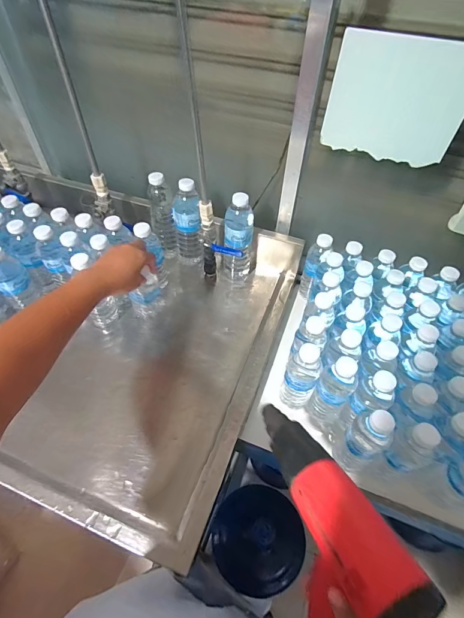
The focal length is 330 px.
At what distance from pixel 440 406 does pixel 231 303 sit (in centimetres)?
46.7

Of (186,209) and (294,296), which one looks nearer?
(186,209)

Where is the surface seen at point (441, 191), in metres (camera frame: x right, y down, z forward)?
(0.495, -0.277, 0.789)

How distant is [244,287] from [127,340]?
0.29 metres

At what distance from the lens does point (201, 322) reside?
722 millimetres

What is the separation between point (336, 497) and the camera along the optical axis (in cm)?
35.3

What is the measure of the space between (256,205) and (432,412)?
0.52m

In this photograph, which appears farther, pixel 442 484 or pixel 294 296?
pixel 294 296

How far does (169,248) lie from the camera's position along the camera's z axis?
2.711ft

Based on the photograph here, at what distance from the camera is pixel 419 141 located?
0.55 meters

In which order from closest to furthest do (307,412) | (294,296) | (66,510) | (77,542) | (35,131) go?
1. (66,510)
2. (307,412)
3. (294,296)
4. (35,131)
5. (77,542)

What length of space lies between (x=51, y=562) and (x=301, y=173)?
60.38 inches

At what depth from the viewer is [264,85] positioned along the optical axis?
0.80 meters

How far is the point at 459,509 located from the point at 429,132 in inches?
23.31

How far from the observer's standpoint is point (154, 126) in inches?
33.79

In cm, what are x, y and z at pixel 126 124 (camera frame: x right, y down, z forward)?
(-26.3, -46.1, 83.6)

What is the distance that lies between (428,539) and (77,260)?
58.20 inches

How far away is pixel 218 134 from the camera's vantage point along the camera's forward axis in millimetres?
848

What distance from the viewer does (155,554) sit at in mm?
462

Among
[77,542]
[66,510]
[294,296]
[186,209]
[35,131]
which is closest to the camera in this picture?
[66,510]

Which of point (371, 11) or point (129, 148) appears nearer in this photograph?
point (371, 11)

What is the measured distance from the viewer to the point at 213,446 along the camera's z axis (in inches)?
22.05

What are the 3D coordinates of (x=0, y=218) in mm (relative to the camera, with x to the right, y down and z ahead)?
(-472, -184, 683)
